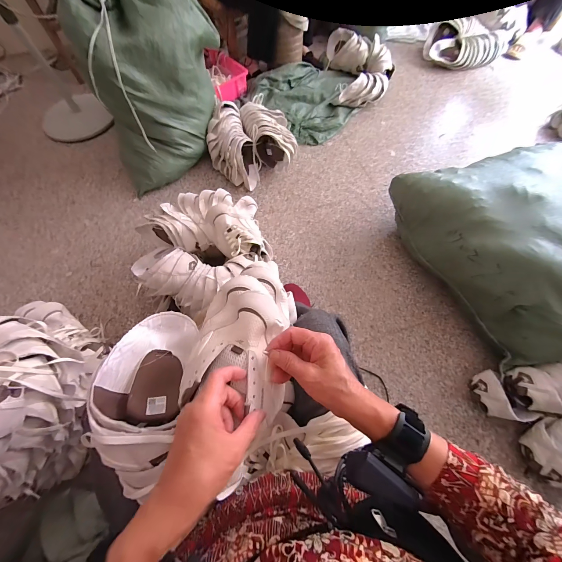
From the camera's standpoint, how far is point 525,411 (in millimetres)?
780

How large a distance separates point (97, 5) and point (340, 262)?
1.13 meters

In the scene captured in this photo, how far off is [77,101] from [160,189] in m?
0.63

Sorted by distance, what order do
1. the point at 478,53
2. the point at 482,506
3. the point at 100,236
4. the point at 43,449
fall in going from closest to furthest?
1. the point at 482,506
2. the point at 43,449
3. the point at 100,236
4. the point at 478,53

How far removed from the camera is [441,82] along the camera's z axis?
5.145ft

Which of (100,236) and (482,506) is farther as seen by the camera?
(100,236)

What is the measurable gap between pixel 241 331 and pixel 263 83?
1.56 m

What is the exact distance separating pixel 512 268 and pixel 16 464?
1.23 m

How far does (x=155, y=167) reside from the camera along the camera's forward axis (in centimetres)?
109.2

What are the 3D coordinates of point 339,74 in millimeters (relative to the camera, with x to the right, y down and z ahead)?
(354, -1247, 1571)

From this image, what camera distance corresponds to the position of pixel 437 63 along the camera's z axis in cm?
168.2

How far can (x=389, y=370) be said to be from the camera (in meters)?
0.87

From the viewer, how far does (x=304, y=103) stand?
1.41m

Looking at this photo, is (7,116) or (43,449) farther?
(7,116)

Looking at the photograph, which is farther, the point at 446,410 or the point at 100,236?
the point at 100,236

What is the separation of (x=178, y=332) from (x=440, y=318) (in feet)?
3.00

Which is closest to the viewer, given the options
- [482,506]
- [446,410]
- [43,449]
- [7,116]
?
[482,506]

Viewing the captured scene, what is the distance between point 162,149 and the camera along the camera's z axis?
106.5 centimetres

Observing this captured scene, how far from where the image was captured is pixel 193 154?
3.806ft

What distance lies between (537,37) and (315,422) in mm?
2805

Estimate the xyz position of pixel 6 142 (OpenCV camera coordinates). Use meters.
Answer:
(-1.315, -0.662, 1.248)

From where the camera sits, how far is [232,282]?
1.326 ft

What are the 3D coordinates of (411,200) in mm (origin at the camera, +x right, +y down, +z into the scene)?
(451, -279, 901)
